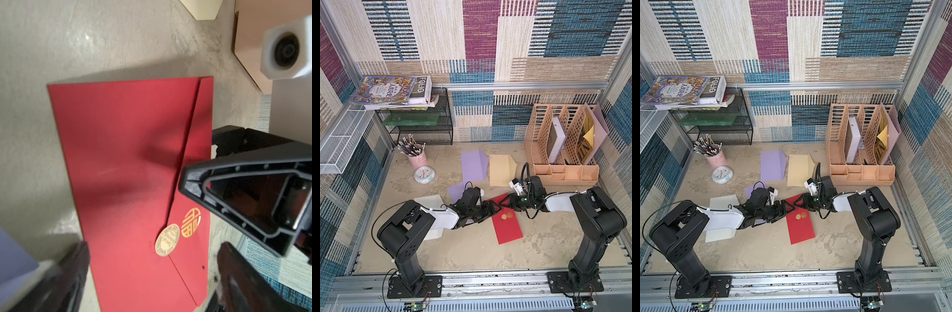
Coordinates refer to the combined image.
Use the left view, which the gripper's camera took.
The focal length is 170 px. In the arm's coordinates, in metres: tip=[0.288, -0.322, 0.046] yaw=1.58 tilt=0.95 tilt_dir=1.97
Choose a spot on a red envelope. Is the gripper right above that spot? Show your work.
Red envelope: pixel (124, 162)
Where the gripper would land: (120, 230)
Offset right in the image: about 0.003 m
Offset up in the image: about 0.042 m
Image right, in the arm's axes = (cos(yaw), sin(yaw)) = (cos(1.58), sin(1.58)) = (-0.009, 1.000)
Image up, in the arm's axes = (-sin(yaw), cos(yaw)) = (-1.000, -0.009)
Move = offset right * image right + offset up * image up = 0.003 * (-0.009, 1.000) + 0.042 * (-1.000, -0.009) = (-0.042, 0.003) m
Goal = tip + move = (0.288, -0.322) + (-0.042, 0.003) = (0.246, -0.319) m
Length of the move = sqrt((-0.042)^2 + 0.003^2) = 0.042 m
Lined up (within 0.02 m)? 0.042 >= 0.02, so no
